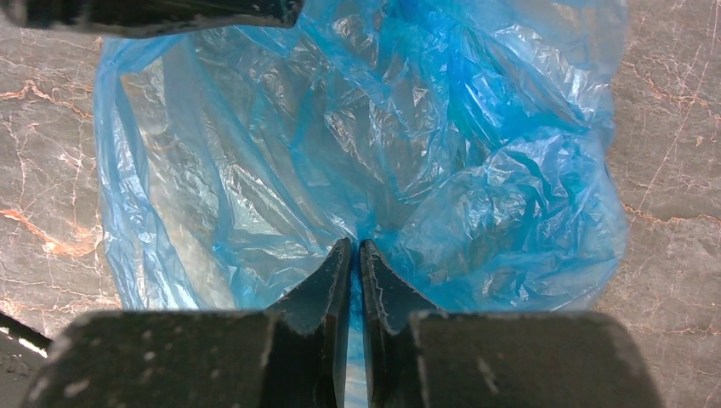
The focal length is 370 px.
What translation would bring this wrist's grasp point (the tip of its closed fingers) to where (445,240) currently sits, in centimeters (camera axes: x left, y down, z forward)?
(-4.0, -0.1, 1.1)

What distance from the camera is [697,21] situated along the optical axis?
18.5 centimetres

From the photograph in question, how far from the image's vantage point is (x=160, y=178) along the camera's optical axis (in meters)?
0.183

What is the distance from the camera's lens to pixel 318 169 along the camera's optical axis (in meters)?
0.177

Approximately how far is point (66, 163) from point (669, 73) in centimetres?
31.3

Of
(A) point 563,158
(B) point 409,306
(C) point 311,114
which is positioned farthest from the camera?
(C) point 311,114

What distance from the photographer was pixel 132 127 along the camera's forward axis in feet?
0.601

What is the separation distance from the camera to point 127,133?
0.599 feet

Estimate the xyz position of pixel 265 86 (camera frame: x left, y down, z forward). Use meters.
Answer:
(0.046, -0.058, 0.180)

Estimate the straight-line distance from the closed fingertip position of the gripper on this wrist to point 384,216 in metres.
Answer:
0.028

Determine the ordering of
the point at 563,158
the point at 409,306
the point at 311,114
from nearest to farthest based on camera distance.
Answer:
the point at 409,306, the point at 563,158, the point at 311,114

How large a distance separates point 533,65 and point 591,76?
0.034 meters

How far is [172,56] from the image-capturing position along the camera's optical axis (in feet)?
0.592

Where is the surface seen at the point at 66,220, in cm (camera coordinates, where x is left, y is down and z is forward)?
(15.2, 0.8, 18.9)

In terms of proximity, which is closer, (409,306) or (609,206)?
(409,306)

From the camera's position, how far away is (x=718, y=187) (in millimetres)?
188

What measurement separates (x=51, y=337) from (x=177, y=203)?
3.95 inches

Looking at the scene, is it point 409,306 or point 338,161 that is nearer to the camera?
point 409,306

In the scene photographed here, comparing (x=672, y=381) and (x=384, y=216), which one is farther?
(x=672, y=381)

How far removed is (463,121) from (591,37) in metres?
0.081

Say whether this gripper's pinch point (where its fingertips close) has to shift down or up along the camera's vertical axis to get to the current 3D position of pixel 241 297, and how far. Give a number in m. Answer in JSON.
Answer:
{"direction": "down", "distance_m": 0.028}

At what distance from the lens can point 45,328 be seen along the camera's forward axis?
19.2cm

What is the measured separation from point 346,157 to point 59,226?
15.5 centimetres

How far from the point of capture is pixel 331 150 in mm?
176

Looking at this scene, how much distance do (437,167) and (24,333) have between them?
230mm

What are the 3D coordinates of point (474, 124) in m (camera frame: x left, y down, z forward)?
(-0.053, -0.037, 0.167)

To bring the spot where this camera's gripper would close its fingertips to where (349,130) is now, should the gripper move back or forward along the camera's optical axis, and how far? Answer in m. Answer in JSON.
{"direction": "forward", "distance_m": 0.026}
